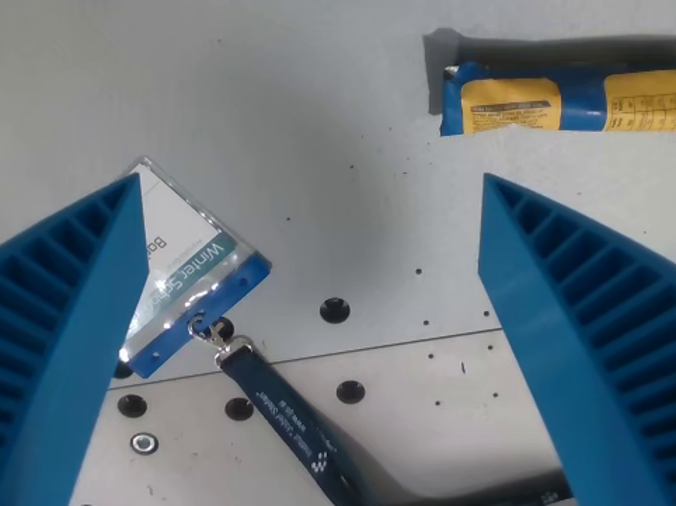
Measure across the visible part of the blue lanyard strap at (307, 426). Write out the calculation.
Actual size ~ 2.6 cm
Edge pixels: (287, 443), (319, 417)
Size in pixels = sqrt((319 - 287)**2 + (443 - 417)**2) = 41 px
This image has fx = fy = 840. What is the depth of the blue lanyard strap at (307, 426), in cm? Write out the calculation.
Distance from the camera = focal length * actual size / size in pixels = 840 * 2.6 / 41 = 53.3 cm
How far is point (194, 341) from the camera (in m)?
0.511
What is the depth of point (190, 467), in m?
0.553
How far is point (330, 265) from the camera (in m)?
0.493
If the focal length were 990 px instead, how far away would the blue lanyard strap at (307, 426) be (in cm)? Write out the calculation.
Distance from the camera = focal length * actual size / size in pixels = 990 * 2.6 / 41 = 62.8 cm
